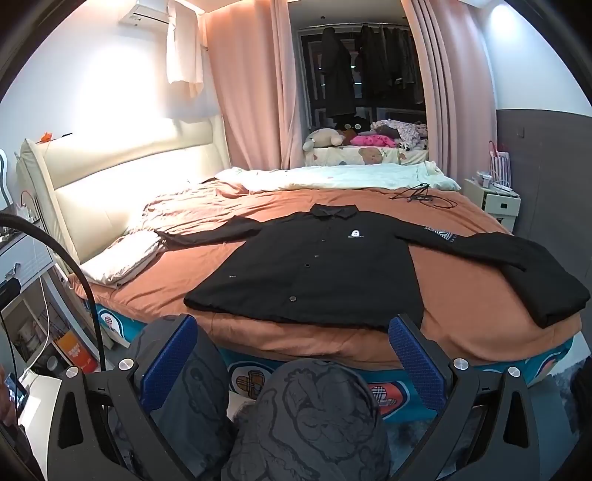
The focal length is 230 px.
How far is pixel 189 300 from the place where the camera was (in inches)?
16.88

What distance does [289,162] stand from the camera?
1.917m

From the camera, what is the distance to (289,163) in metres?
1.925

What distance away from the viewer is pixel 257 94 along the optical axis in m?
1.670

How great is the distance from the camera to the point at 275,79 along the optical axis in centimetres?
160.8

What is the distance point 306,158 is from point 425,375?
7.120ft

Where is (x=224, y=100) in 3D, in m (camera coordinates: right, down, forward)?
(-0.630, -1.381, 1.687)

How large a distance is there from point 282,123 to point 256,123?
235 millimetres

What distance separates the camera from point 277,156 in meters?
1.923

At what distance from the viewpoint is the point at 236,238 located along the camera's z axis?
75.2 cm

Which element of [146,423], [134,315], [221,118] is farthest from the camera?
[221,118]

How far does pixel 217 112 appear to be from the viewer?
1.726 meters

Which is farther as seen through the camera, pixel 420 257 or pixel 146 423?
pixel 420 257

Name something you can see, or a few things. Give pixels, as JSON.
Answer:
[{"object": "black jacket", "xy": [318, 274]}, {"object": "hem", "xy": [296, 315]}, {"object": "bed", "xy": [333, 344]}]

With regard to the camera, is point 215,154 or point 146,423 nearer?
point 146,423

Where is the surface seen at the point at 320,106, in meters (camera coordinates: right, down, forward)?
(0.296, -1.558, 2.084)

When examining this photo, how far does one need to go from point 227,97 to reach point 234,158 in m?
0.614

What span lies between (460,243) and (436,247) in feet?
0.228
